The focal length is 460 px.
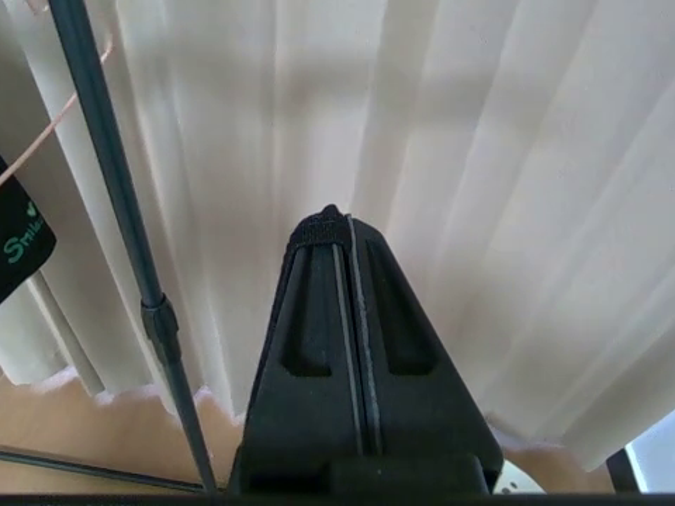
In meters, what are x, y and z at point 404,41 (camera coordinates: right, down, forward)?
(0.070, -0.220, 0.476)

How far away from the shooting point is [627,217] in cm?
62.3

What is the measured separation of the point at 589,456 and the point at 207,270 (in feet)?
3.330

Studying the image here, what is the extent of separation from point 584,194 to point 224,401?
94.8 cm

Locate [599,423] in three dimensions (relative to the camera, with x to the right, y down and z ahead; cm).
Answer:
(58.1, 37.9, 103.4)

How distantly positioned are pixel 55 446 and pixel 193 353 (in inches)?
18.78

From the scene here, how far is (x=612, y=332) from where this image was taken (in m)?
0.823

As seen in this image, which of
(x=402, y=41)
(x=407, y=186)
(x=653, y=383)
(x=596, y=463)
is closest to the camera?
(x=402, y=41)

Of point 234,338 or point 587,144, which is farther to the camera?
point 234,338

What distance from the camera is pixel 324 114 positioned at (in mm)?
548

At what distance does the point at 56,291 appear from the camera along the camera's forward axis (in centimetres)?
85.7

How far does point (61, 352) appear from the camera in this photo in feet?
3.478

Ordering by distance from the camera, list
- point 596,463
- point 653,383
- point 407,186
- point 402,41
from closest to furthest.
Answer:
1. point 402,41
2. point 407,186
3. point 653,383
4. point 596,463

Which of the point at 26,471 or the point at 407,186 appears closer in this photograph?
the point at 407,186

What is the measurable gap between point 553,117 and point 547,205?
0.135 m

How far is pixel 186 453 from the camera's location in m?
1.119

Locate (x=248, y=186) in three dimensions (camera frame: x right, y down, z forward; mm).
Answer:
(-126, -94, 641)

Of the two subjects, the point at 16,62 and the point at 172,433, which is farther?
the point at 172,433

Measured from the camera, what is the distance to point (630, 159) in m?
0.559

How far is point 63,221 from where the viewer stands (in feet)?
2.335

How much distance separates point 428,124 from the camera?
0.546m

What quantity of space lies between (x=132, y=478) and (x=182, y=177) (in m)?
0.815

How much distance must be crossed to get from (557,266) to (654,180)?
0.177 meters
